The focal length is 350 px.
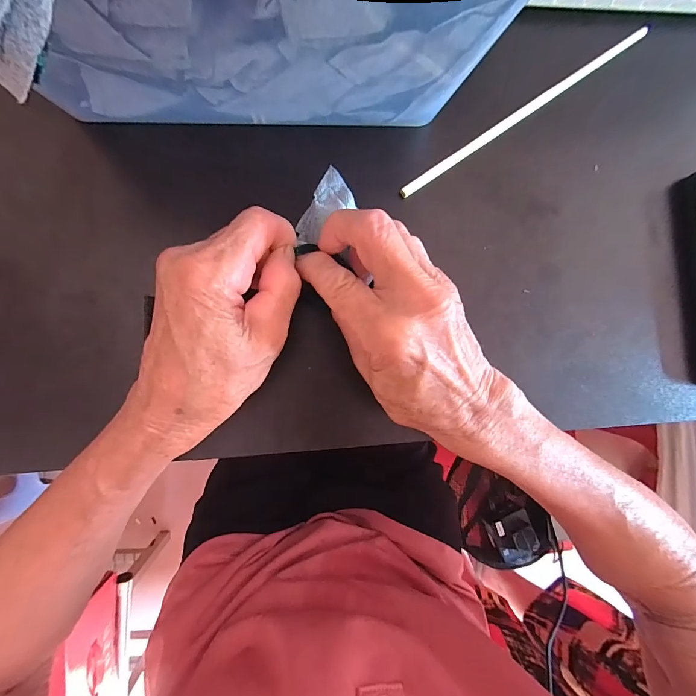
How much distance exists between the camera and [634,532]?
0.212m

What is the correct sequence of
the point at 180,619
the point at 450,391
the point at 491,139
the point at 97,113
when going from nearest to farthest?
the point at 450,391
the point at 97,113
the point at 491,139
the point at 180,619

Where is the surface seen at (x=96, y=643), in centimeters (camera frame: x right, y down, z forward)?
(-48.2, 56.7, 66.7)

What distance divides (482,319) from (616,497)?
0.138 metres

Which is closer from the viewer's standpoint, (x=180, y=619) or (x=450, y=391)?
(x=450, y=391)

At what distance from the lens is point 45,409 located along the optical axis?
239 millimetres

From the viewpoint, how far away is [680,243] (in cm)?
26.8

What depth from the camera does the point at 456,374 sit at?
0.179 meters

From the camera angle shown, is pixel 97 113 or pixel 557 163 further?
pixel 557 163

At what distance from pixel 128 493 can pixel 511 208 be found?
0.305 meters

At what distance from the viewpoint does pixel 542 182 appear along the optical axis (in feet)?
0.847

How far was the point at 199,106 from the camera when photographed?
0.691ft

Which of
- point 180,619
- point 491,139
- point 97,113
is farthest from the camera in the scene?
point 180,619

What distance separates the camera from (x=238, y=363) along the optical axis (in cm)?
16.6

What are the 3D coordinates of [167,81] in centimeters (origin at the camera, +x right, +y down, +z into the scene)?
(-9.7, -14.3, 18.6)

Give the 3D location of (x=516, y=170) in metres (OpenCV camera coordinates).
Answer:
(0.124, -0.130, 0.255)

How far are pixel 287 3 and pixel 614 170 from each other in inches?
10.21

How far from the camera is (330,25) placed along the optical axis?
0.152m

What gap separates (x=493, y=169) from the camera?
0.253m

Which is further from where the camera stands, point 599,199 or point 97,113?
point 599,199

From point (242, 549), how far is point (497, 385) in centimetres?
31.7

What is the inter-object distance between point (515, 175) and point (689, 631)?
0.309m

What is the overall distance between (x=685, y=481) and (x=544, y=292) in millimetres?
616
